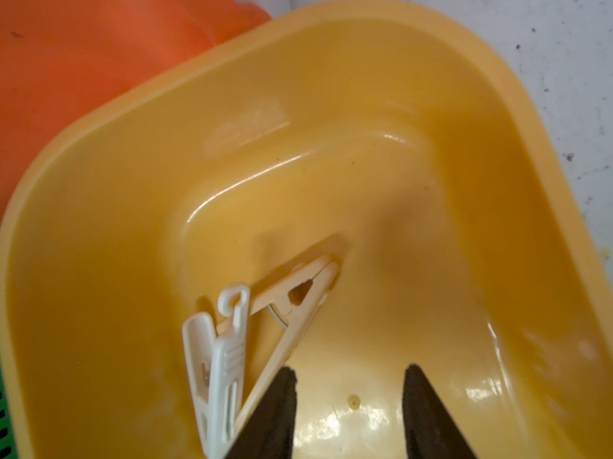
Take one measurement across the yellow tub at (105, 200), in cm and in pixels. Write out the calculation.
Actual size ~ 16.4 cm
Opposite edges: (0, 232), (587, 232)
Size in pixels = 587 - 0 = 587 px
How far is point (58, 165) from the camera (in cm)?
9.7
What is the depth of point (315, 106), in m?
0.119
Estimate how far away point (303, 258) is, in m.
0.140
